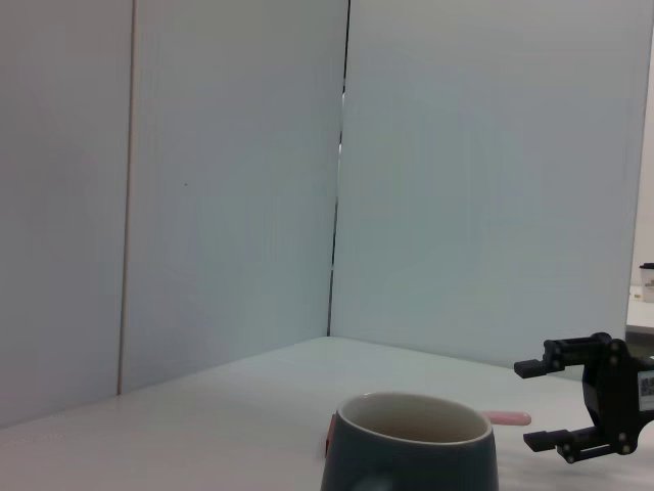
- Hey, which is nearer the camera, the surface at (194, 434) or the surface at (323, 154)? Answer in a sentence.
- Of the two, the surface at (194, 434) and the surface at (323, 154), the one nearest the camera is the surface at (194, 434).
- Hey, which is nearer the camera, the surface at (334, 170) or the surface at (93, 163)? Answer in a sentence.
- Of the two, the surface at (334, 170) and the surface at (93, 163), the one nearest the camera is the surface at (93, 163).
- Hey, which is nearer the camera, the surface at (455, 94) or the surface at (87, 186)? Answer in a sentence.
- Of the two, the surface at (455, 94) and the surface at (87, 186), the one nearest the camera is the surface at (87, 186).
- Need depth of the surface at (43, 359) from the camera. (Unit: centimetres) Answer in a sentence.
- The estimated depth of the surface at (43, 359) from the camera is 52.4 cm.
